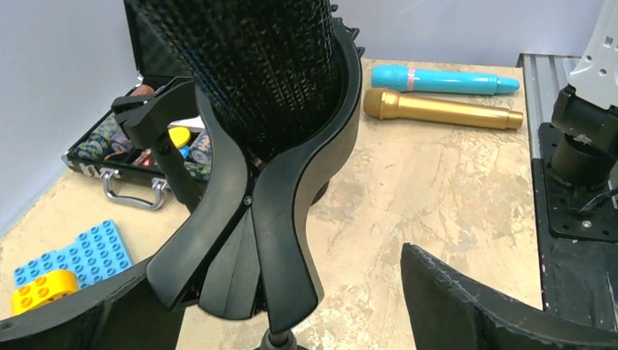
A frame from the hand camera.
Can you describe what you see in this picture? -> My black gripper is over a beige, marbled tabletop with two microphones, some toy building bricks and an open case of assorted items, with part of another robot arm at the right.
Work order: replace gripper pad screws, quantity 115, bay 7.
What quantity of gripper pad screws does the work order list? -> The work order lists 115 gripper pad screws.
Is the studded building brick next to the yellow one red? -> No, it's blue.
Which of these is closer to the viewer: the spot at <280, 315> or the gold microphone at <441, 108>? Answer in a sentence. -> Of the gold microphone at <441, 108> and the spot at <280, 315>, the one nearer the lens is the spot at <280, 315>.
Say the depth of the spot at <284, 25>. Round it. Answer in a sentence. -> The range from the camera to the spot at <284, 25> is 8 cm.
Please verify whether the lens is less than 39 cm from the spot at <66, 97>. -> Nope.
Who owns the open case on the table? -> I can't tell who owns the case from the photo.
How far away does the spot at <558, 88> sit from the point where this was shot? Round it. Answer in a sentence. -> The camera is separated from the spot at <558, 88> by 61 cm.
